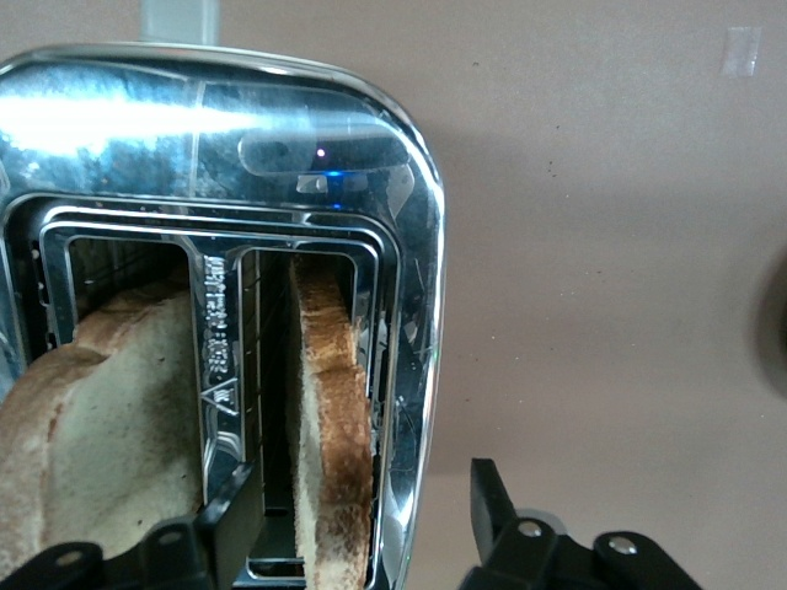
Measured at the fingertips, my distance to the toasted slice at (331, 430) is 42 mm.
